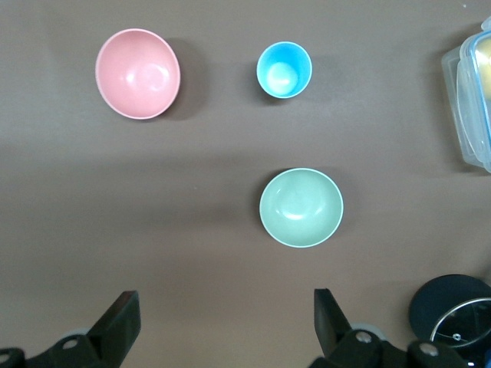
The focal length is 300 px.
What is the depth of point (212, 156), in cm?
52.8
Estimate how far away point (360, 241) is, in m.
0.54
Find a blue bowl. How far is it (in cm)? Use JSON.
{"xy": [284, 70], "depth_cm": 48.5}
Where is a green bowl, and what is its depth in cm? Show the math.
Position in the image: (301, 205)
Endpoints: (259, 207), (343, 207)
Apparent size = 343 − 259 = 84 px
Actual size ≈ 13.8 cm
Depth = focal length × actual size / apparent size = 300 × 13.8 / 84 = 49.3 cm
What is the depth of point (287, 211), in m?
0.53
